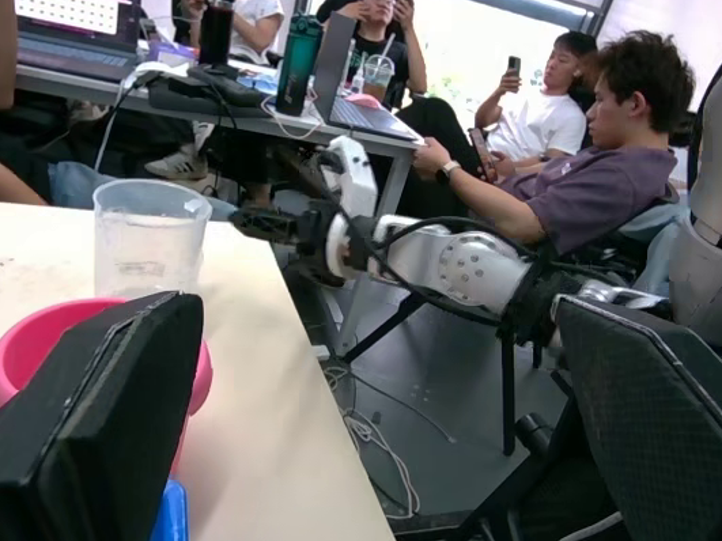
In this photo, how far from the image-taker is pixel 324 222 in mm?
470

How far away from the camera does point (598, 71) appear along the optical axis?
1196 mm

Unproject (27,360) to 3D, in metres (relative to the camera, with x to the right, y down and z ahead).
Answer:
(-0.175, 0.047, 0.278)

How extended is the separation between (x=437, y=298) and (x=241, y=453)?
0.194m

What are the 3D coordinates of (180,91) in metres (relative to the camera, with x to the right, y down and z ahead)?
(-0.345, -0.339, 1.025)

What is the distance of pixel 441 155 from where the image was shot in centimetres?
117.5

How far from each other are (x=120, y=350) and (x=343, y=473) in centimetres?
31.7

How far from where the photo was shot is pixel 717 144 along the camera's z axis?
0.303 metres

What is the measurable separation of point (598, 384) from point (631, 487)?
0.017 meters

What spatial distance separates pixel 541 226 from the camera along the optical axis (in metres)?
1.105

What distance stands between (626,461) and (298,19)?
1159 mm

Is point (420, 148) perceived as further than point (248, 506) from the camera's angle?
Yes

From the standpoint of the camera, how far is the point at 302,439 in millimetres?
378

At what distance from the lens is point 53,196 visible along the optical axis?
0.985m

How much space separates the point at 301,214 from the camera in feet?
1.575

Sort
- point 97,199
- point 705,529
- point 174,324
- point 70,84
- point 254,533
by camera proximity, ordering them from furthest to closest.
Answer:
point 70,84 → point 97,199 → point 254,533 → point 174,324 → point 705,529

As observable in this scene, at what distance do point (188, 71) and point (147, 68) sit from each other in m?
0.079

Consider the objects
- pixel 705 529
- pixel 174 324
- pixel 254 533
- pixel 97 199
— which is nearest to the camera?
pixel 705 529

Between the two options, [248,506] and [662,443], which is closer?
[662,443]

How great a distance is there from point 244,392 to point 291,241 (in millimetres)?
148

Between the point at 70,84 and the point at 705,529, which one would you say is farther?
the point at 70,84

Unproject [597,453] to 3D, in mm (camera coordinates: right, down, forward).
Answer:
(39, 30, 87)

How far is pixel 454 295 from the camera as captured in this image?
429 millimetres
